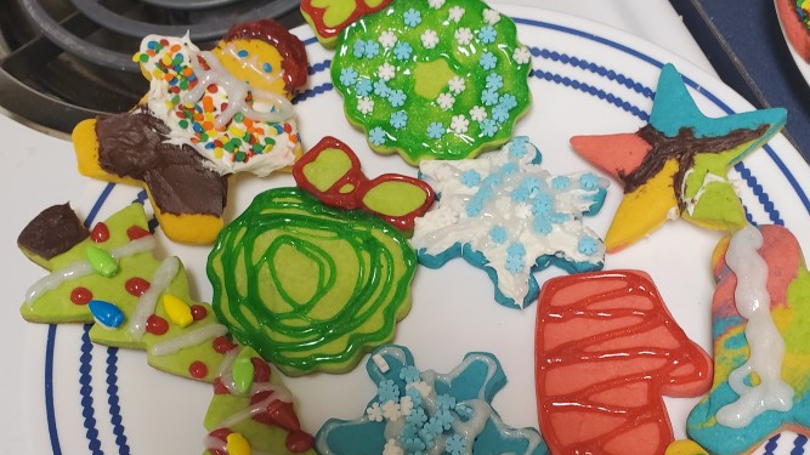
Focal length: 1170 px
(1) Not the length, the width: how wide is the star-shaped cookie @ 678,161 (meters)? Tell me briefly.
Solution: I'd estimate 0.071 meters.
